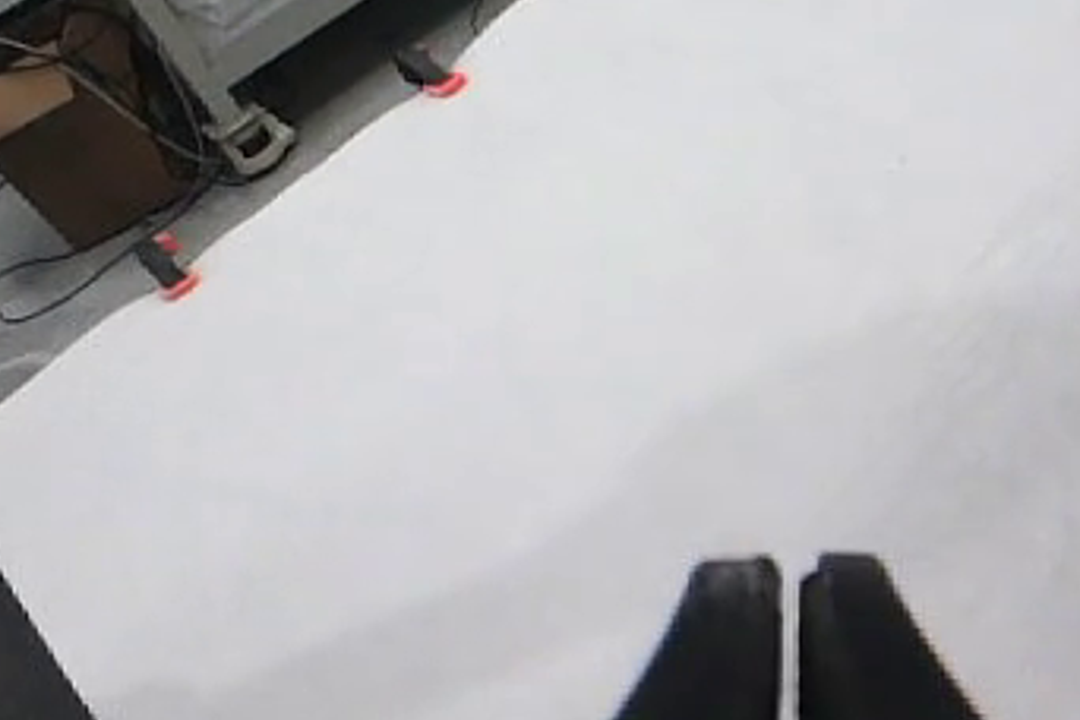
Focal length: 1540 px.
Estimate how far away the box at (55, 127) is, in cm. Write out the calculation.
True size ≈ 27.8 cm
Opposite edges: (19, 62), (116, 236)
Size in pixels = √((116 - 19)² + (236 - 62)²) = 199 px
Depth = focal length × true size / size in pixels = 1540 × 27.8 / 199 = 215.1 cm
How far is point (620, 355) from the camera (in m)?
0.58
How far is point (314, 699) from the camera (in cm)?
50.1
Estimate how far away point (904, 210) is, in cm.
58.3
